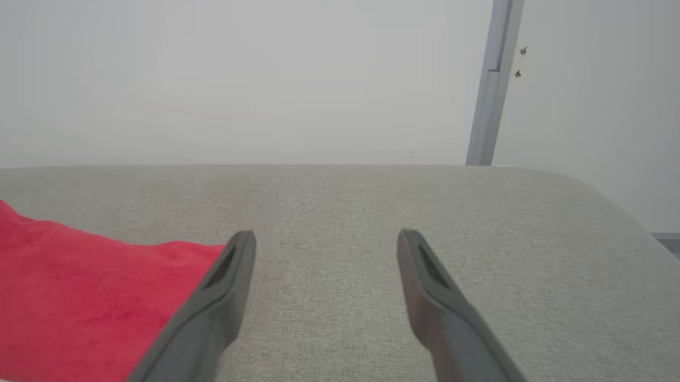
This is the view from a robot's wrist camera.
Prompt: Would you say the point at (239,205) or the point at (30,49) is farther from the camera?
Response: the point at (30,49)

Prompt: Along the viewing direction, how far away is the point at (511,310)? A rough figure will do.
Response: 261 millimetres

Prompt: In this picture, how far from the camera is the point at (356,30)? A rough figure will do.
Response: 564 millimetres

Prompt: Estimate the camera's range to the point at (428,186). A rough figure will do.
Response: 421 millimetres

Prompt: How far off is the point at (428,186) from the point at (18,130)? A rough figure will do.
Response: 805 millimetres

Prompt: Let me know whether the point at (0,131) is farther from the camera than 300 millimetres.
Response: yes

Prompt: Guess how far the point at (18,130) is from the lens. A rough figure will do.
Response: 656 millimetres

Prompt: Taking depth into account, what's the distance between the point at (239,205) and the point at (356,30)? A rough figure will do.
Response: 362 millimetres

